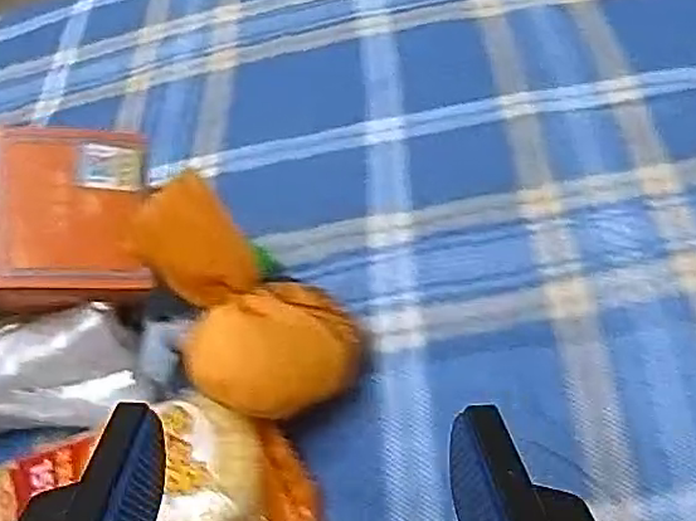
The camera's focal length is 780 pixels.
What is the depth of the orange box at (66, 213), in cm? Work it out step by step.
True size ≈ 4.6 cm
Opposite edges: (63, 128), (70, 303)
Size in pixels = √((70 - 63)² + (303 - 128)²) = 175 px
Depth = focal length × true size / size in pixels = 780 × 4.6 / 175 = 20.5 cm
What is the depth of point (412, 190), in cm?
24.6
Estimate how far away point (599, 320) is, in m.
0.20
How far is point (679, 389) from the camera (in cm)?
17.6
